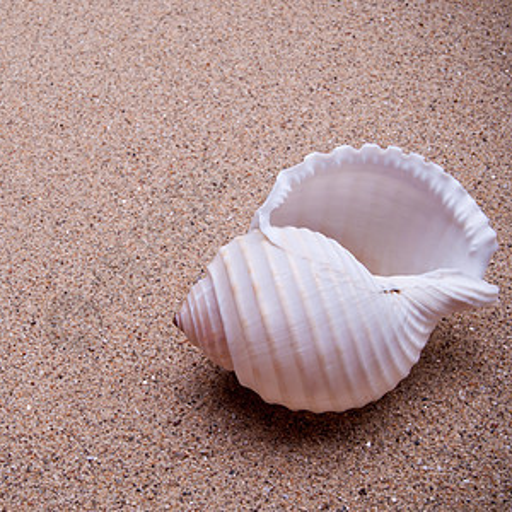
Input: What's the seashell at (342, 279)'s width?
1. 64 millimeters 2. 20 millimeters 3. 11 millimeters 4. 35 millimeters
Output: 1
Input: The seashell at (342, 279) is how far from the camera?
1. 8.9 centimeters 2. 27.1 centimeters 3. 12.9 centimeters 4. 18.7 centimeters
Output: 2
